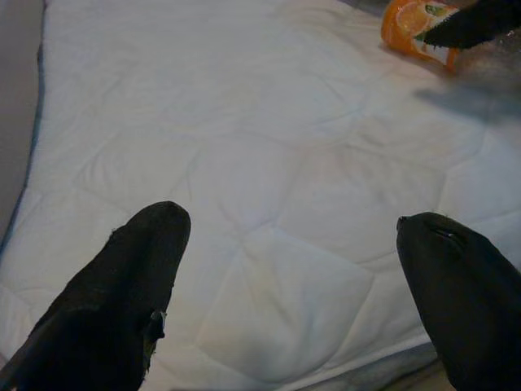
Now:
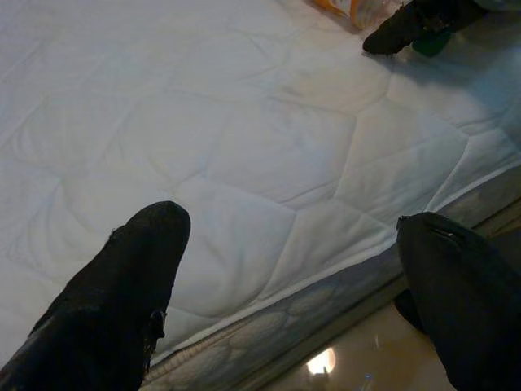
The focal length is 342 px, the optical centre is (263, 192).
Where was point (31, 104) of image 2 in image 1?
[105, 136]
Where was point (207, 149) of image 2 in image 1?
[279, 197]
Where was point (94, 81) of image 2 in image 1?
[166, 116]
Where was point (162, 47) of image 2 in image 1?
[235, 87]
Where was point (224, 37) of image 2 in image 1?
[299, 79]
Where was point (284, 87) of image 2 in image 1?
[363, 135]
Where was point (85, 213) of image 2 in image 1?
hidden
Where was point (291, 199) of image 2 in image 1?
[368, 261]
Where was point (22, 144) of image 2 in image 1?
[93, 176]
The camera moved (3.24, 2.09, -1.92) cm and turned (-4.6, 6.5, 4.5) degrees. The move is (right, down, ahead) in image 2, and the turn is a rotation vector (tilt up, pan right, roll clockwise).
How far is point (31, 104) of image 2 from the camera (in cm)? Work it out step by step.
In image 1: (105, 136)
Lens distortion: too large to triangulate
Estimated depth ≈ 38.0 cm
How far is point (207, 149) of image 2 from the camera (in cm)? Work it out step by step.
In image 1: (279, 197)
Lens distortion: small
With the camera's turn undone = (279, 197) rotated by (4.6, -6.5, -4.5) degrees = (239, 170)
Parallax in x = 239 - 207 = 32 px
Pixels from centre = 239 - 263 = -24 px
Depth = (focal length × move right - pixels from centre × move ahead) / parallax = (342 × 3.24 - (-24) × (-1.92)) / 32 = (1108.08 - 46.08) / 32 = 1062 / 32 = 33.2 cm
